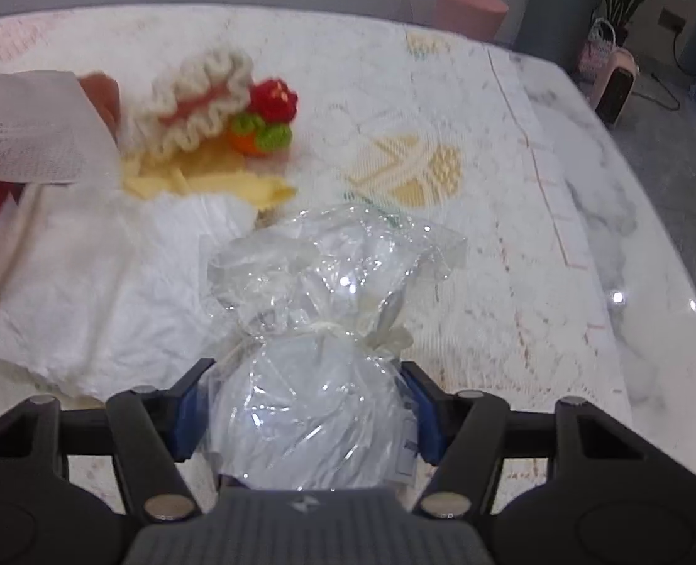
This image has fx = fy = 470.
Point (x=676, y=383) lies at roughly 25 cm from the camera.
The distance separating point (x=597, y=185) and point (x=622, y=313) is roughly 14 cm.
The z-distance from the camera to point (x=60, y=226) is 24 cm.
